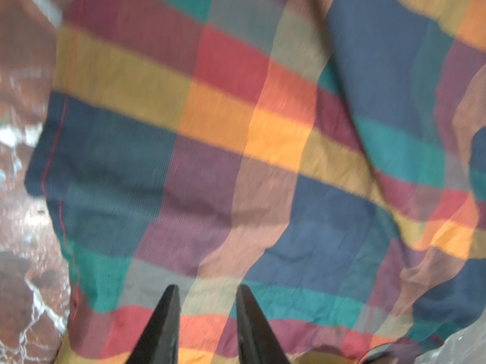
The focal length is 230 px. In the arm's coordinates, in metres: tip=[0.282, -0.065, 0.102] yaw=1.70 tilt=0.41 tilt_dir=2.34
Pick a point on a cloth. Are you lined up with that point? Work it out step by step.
Cloth: at (292, 135)
Spot straight below the gripper: (171, 222)
Gap right in the image ≈ 0.099 m
Gap up in the image ≈ 0.052 m
Image right, in the arm's axes = (cos(yaw), sin(yaw)) = (cos(1.70), sin(1.70)) = (-0.129, 0.992)
Image up, in the arm's axes = (-sin(yaw), cos(yaw)) = (-0.992, -0.129)
Move = gap right × image right + gap up × image up = 0.099 × (-0.129, 0.992) + 0.052 × (-0.992, -0.129) = (-0.064, 0.091) m
New position = tip + move = (0.282, -0.065) + (-0.064, 0.091) = (0.218, 0.026) m
Length of the move = √((-0.064)² + 0.091²) = 0.111 m
Lined up (within 0.02 m)? 0.111 ≥ 0.02, so no
